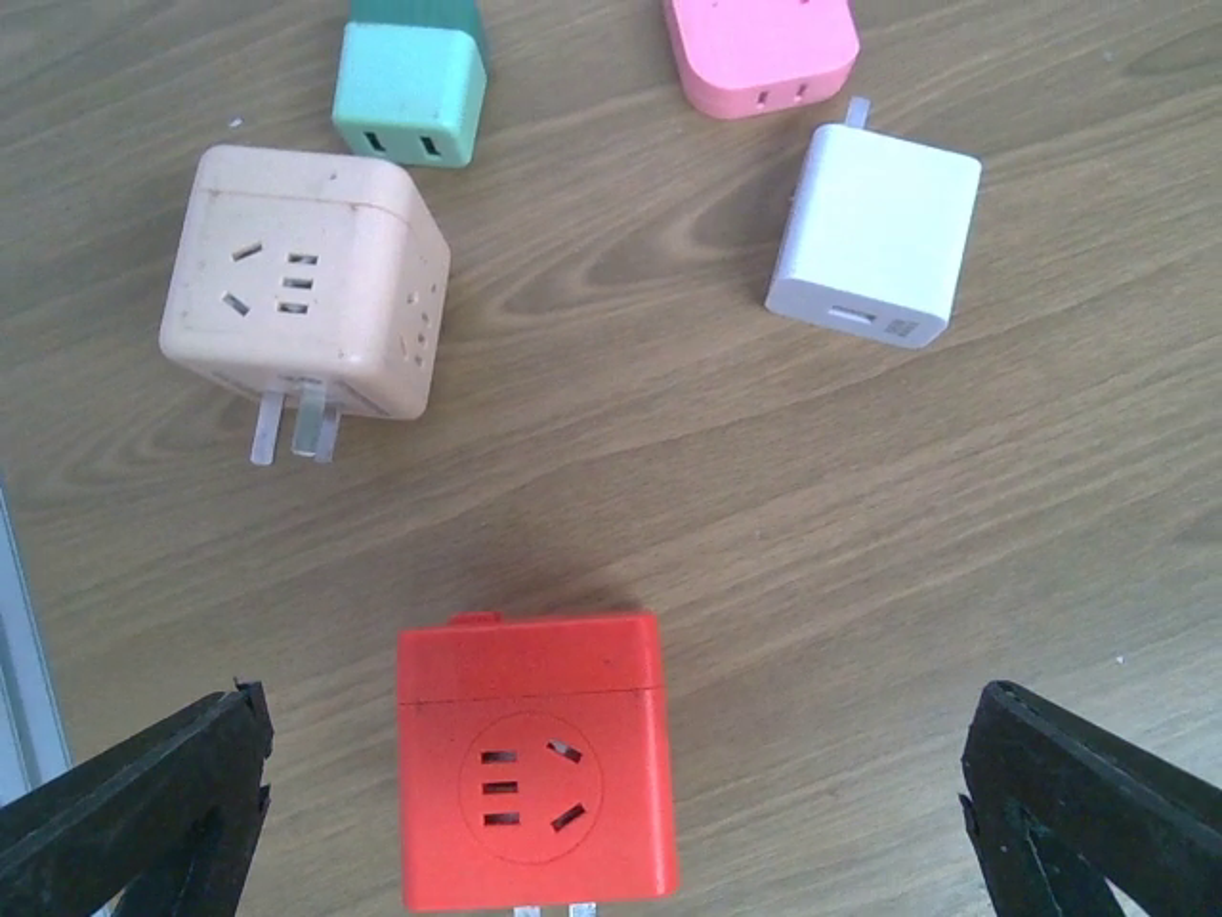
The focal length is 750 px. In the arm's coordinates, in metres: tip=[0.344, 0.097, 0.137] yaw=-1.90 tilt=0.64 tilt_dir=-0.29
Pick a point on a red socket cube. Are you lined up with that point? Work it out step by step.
Red socket cube: pixel (535, 746)
Going straight down, the gripper lands at: (624, 685)
Offset right in the image ≈ -0.019 m
Offset up in the image ≈ -0.013 m
Image right, in the arm's axes = (cos(yaw), sin(yaw)) = (cos(-1.90), sin(-1.90)) = (-0.323, -0.946)
Image up, in the arm's axes = (-sin(yaw), cos(yaw)) = (0.946, -0.323)
Move = offset right * image right + offset up * image up = -0.019 * (-0.323, -0.946) + (-0.013) * (0.946, -0.323) = (-0.006, 0.022) m
New position = tip + move = (0.344, 0.097) + (-0.006, 0.022) = (0.338, 0.119) m
Length of the move = sqrt((-0.006)^2 + 0.022^2) = 0.023 m
Lined up (within 0.02 m)? 0.023 >= 0.02, so no
